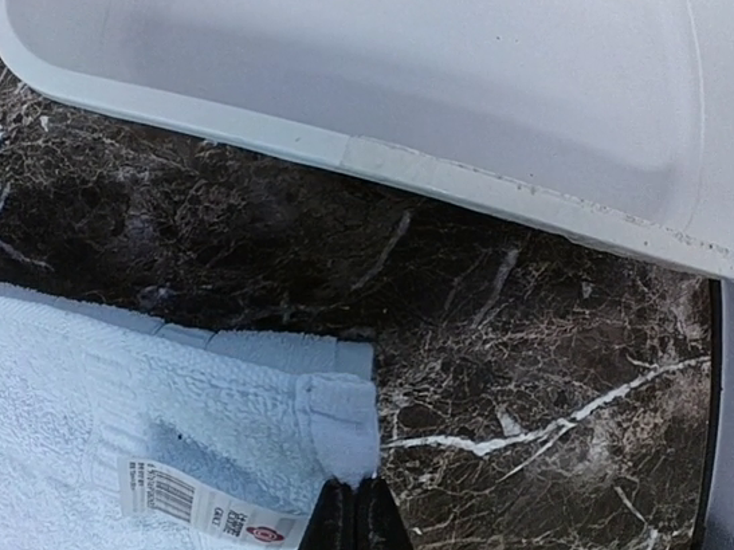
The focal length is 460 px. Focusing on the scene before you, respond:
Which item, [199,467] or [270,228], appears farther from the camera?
[270,228]

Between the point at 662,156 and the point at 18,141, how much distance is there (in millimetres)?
336

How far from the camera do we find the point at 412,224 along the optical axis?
197 millimetres

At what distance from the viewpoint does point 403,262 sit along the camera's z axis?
19.6 centimetres

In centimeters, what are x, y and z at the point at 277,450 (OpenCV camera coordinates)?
(-3.2, 6.2, 15.4)

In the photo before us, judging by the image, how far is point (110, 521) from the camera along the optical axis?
16.8 cm

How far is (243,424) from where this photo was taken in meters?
0.154

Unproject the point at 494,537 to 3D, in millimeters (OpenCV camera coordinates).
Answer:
(65, 132, 200)

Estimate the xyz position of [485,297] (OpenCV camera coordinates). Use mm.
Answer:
(53, 10, 202)

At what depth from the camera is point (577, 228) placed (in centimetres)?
12.1

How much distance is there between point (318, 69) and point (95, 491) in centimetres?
21.6

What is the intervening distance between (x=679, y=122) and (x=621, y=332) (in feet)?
0.425

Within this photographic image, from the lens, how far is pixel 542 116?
206 mm

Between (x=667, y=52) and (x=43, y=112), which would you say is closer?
(x=43, y=112)

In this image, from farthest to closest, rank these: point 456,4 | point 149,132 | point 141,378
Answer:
point 456,4 → point 149,132 → point 141,378

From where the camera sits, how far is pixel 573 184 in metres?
0.208

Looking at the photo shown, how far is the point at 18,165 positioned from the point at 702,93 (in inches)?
14.82

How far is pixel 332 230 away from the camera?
0.192m

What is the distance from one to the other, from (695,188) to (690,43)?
0.103 meters

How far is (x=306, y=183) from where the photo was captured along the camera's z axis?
191 millimetres

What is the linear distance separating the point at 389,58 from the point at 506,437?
0.606 feet

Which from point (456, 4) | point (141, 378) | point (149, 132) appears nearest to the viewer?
point (141, 378)

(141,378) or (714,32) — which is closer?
(141,378)
